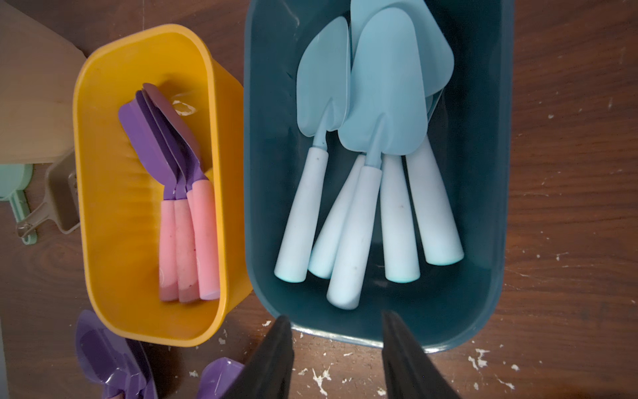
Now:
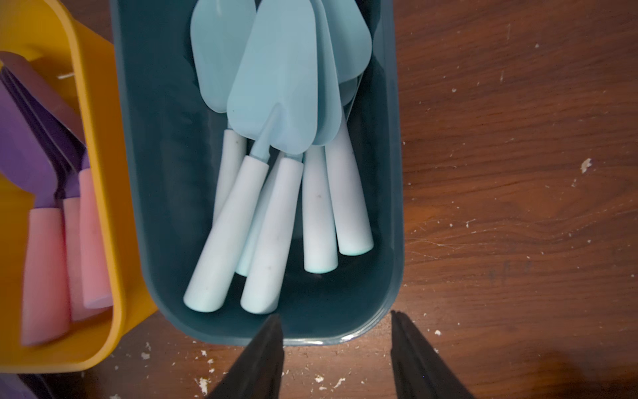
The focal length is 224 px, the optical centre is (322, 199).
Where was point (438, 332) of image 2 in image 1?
[515, 367]
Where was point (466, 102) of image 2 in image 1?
[564, 129]
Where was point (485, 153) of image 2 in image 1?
[584, 184]
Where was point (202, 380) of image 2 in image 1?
hidden
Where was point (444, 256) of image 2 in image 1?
[528, 288]
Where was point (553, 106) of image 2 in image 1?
out of view
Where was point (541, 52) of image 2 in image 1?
out of view
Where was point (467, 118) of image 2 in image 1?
[564, 146]
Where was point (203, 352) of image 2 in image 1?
hidden
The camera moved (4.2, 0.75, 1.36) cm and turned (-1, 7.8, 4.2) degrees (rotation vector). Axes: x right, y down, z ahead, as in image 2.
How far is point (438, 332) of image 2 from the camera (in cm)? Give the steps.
Same point in image 1: (515, 367)
Lens distortion: small, but non-square pixels can throw off triangulation
Estimated depth ≈ 19.3 cm
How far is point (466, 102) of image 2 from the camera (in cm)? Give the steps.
Same point in image 1: (564, 129)
Lens distortion: small, but non-square pixels can throw off triangulation
Estimated depth ≈ 18.7 cm
